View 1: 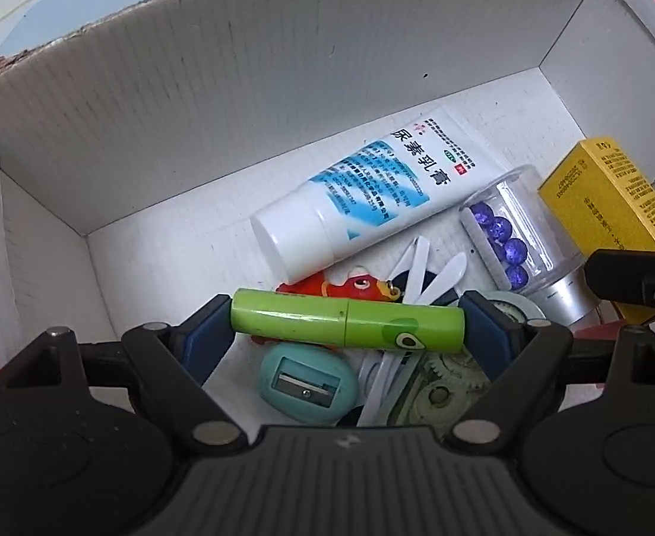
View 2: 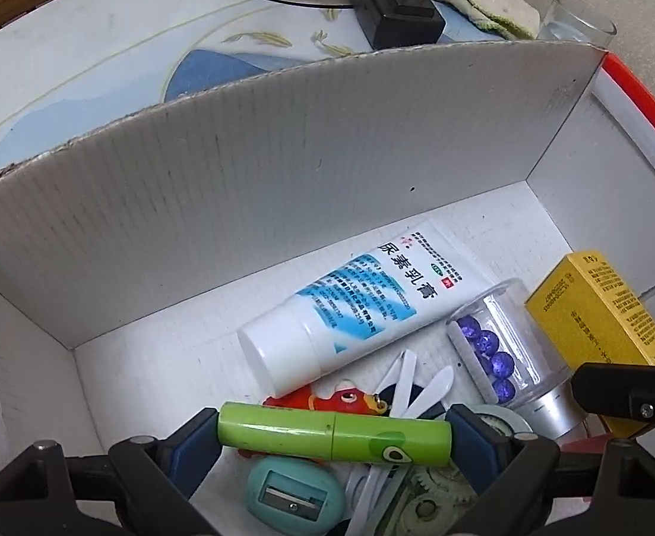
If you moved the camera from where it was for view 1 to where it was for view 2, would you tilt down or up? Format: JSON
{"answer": "up"}
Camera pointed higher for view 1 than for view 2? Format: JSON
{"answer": "no"}
